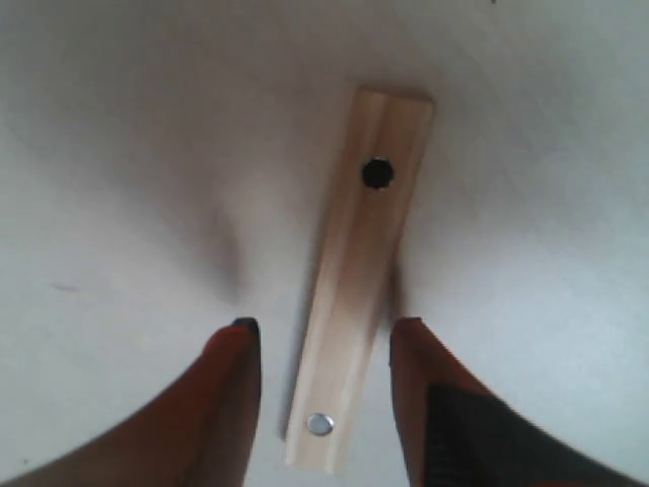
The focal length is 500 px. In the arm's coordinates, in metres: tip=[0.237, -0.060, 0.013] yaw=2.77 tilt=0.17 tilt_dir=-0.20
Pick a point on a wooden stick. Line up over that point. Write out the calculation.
Wooden stick: pixel (388, 131)
Going straight down, the gripper lands at: (337, 322)
Gap right in the image ≈ 0.010 m
Gap up in the image ≈ 0.050 m
Image right, in the arm's axes = (cos(yaw), sin(yaw)) = (cos(2.77), sin(2.77)) = (-0.932, 0.363)
Image up, in the arm's axes = (-sin(yaw), cos(yaw)) = (-0.363, -0.932)
Move = gap right × image right + gap up × image up = 0.010 × (-0.932, 0.363) + 0.050 × (-0.363, -0.932) = (-0.027, -0.043) m
New position = tip + move = (0.237, -0.060) + (-0.027, -0.043) = (0.210, -0.103) m
Distance to move = √((-0.027)² + (-0.043)²) = 0.051 m
Lined up already (within 0.02 m)? 0.051 ≥ 0.02, so no
